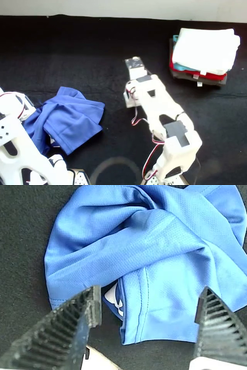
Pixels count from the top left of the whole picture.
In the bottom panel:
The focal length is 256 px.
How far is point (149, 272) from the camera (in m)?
0.245
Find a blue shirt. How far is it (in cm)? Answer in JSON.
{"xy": [155, 268], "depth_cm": 24.5}
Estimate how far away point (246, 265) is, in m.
0.293
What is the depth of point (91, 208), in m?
0.258
